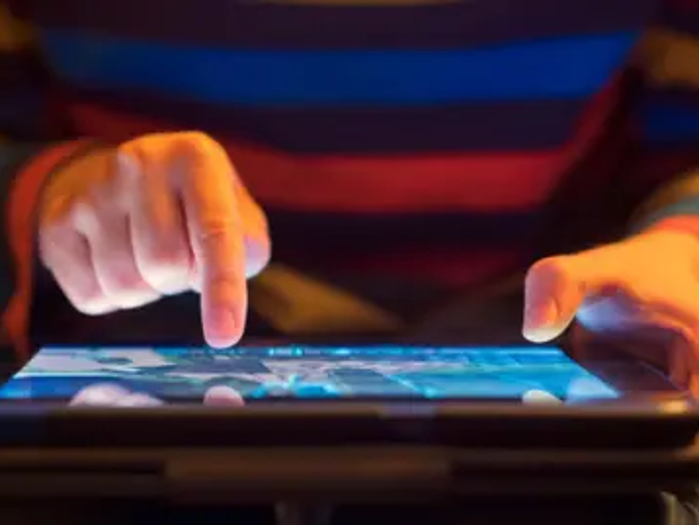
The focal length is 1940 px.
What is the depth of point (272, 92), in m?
0.921
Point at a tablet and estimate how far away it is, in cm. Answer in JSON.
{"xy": [311, 397], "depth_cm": 59.3}
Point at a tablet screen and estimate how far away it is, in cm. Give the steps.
Pixel: (313, 375)
Endpoints: (14, 375), (617, 393)
Size in the image = √((617 - 14)² + (393 - 375)²) = 603 px
Actual size ≈ 20.4 cm
Depth = focal length · actual size / size in the image = 1940 · 20.4 / 603 = 65.6 cm
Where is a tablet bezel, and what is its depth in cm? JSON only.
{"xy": [289, 418], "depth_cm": 56.9}
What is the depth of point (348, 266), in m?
0.950
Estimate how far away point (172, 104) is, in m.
0.934
